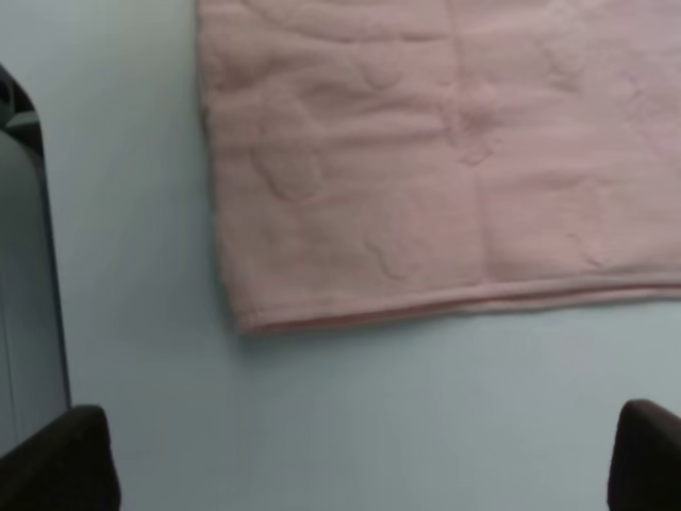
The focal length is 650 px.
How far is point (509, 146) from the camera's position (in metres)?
0.269

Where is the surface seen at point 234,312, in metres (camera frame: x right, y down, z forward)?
(-0.046, 0.023, 0.276)

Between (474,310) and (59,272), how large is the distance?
180 millimetres

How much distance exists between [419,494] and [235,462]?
0.077 m

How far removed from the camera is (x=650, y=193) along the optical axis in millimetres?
265

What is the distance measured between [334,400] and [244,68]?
5.82 inches

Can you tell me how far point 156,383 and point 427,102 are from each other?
16.5cm

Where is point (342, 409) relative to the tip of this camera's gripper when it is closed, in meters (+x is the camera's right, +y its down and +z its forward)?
(-0.003, 0.033, 0.152)

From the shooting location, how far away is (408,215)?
0.276 metres

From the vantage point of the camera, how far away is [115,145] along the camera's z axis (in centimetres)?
29.1

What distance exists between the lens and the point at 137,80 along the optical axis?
292 millimetres

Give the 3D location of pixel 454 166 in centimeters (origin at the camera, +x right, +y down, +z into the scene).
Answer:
(4.7, -3.9, 27.2)

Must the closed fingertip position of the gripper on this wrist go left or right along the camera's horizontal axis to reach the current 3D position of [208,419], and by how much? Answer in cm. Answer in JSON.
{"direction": "left", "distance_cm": 5.9}

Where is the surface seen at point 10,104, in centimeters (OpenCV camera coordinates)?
(-14.9, -6.9, 29.4)

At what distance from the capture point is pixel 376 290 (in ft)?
0.891

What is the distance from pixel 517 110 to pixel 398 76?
2.03 inches

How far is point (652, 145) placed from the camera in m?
0.269

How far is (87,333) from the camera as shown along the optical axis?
0.927ft

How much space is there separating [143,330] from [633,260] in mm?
205

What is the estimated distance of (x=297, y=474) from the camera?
0.886 ft

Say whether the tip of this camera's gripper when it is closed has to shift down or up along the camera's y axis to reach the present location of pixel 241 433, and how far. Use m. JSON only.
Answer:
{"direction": "down", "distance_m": 0.044}

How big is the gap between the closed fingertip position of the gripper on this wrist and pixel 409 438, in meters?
0.157
